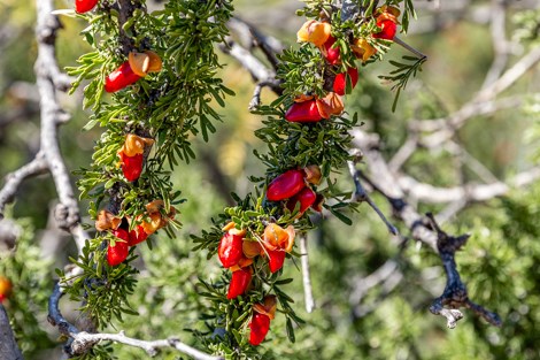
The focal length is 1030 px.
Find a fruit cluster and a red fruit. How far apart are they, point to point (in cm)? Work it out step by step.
Fruit cluster: at (293, 178), depth ≈ 32.8 cm
Red fruit: at (286, 185), depth ≈ 32.7 cm
Offset across the image ≈ 0.3 cm
Depth offset = 32.8 - 32.7 = 0.1 cm
Straight-line distance = √(offset across the image² + depth offset²) = √(0.3² + 0.1²) = 0.3 cm
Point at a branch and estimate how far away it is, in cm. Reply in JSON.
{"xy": [421, 231], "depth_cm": 42.9}
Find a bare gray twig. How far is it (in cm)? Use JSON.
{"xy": [91, 341], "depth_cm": 33.3}
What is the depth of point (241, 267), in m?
0.331
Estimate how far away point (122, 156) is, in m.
0.330
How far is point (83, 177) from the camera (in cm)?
34.3
